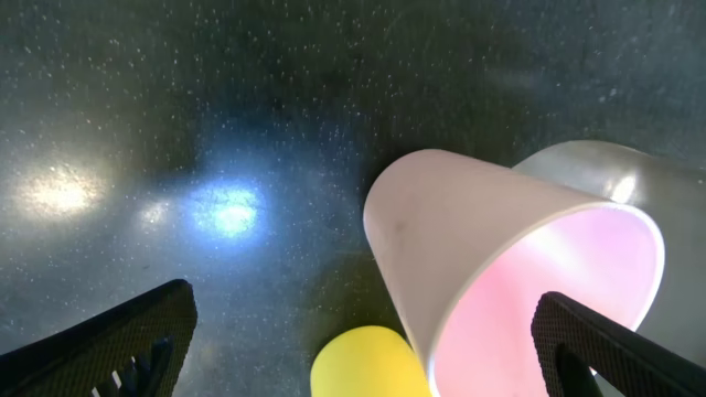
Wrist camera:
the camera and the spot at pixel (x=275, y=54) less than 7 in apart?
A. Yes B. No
A. Yes
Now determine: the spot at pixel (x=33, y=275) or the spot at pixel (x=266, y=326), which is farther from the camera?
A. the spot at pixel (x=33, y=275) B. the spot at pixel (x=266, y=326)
B. the spot at pixel (x=266, y=326)
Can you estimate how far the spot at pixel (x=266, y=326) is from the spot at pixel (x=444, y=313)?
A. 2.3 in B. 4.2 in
B. 4.2 in
